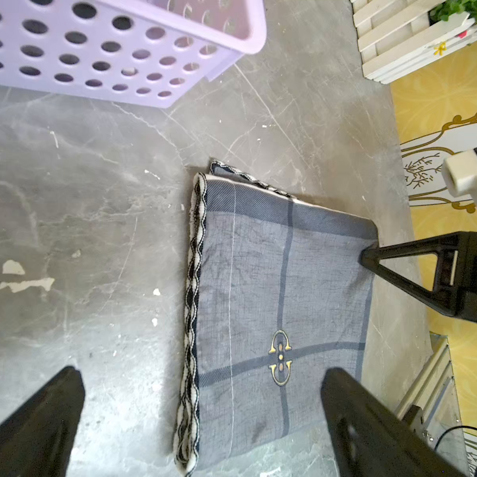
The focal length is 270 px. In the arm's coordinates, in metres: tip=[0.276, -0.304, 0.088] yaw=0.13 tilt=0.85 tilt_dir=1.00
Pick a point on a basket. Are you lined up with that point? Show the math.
Basket: at (134, 52)
Spot straight below the gripper: (118, 336)
Error right in the image ≈ -0.018 m (measured parallel to the ground, though from here the point appears right of the landing spot)
Error up in the image ≈ 0.131 m
Image right, in the arm's axes = (cos(yaw), sin(yaw)) = (cos(0.13), sin(0.13)) = (0.992, 0.130)
Image up, in the arm's axes = (-sin(yaw), cos(yaw)) = (-0.130, 0.992)
Move = error right · image right + error up · image up = -0.018 · (0.992, 0.130) + 0.131 · (-0.130, 0.992) = (-0.035, 0.128) m
New position = tip + move = (0.276, -0.304) + (-0.035, 0.128) = (0.241, -0.176) m
Distance to move = √((-0.035)² + 0.128²) = 0.133 m
Lined up (within 0.02 m)? 0.133 ≥ 0.02, so no
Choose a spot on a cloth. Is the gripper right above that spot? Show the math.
Cloth: at (280, 284)
Spot straight below the gripper: (118, 336)
Error right in the image ≈ 0.144 m
Error up in the image ≈ 0.026 m
Image right, in the arm's axes = (cos(yaw), sin(yaw)) = (cos(0.13), sin(0.13)) = (0.992, 0.130)
Image up, in the arm's axes = (-sin(yaw), cos(yaw)) = (-0.130, 0.992)
Move = error right · image right + error up · image up = 0.144 · (0.992, 0.130) + 0.026 · (-0.130, 0.992) = (0.139, 0.045) m
New position = tip + move = (0.276, -0.304) + (0.139, 0.045) = (0.415, -0.259) m
Distance to move = √(0.139² + 0.045²) = 0.146 m
Lined up (within 0.02 m)? 0.146 ≥ 0.02, so no
